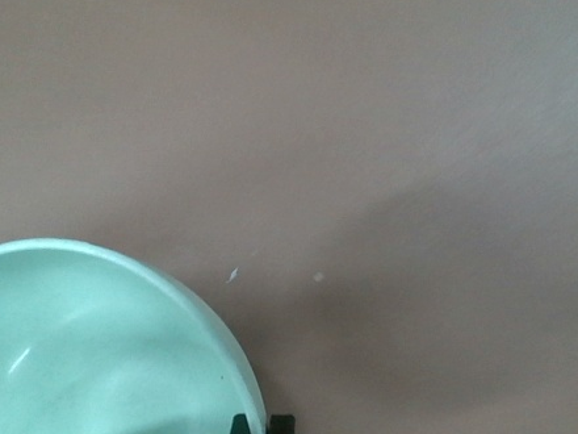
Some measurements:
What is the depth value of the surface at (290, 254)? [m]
0.332
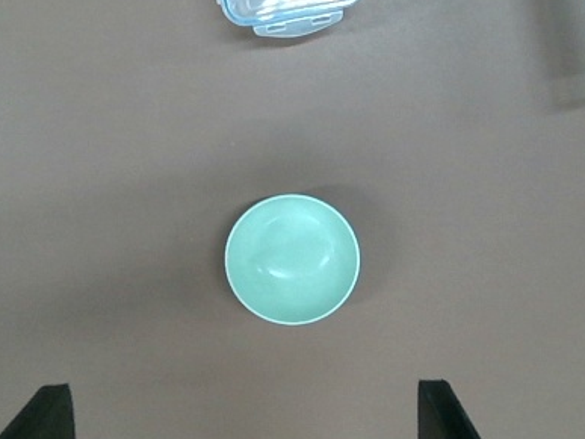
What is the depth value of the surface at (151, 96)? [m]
0.597
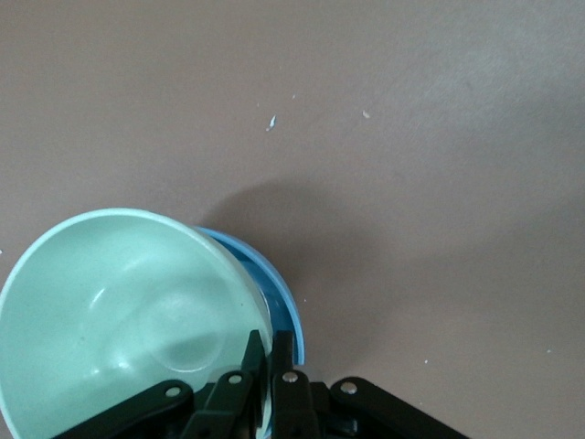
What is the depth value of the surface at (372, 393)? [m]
0.106
